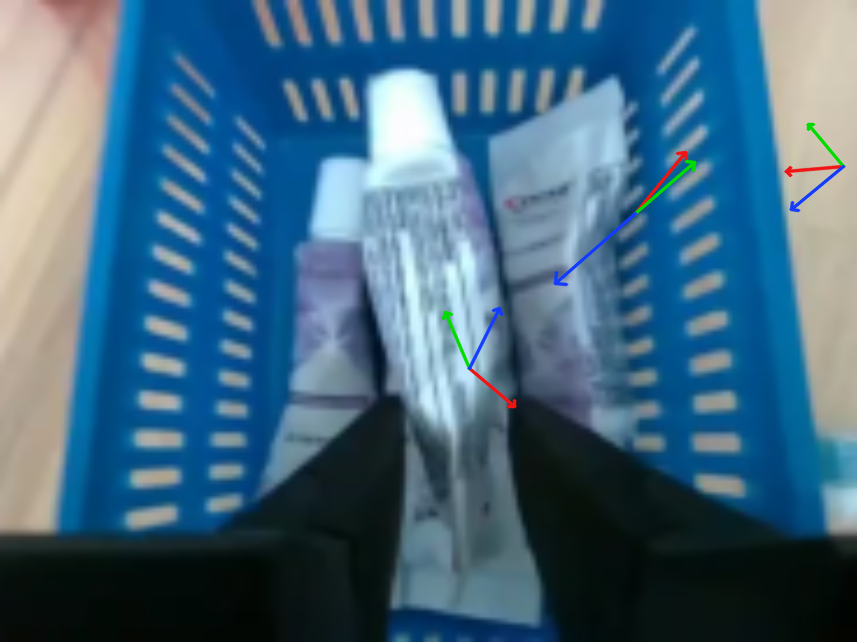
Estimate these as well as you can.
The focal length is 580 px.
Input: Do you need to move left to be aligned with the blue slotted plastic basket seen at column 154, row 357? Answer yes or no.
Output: Yes
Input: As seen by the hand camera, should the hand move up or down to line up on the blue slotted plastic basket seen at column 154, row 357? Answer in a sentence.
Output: It's up.
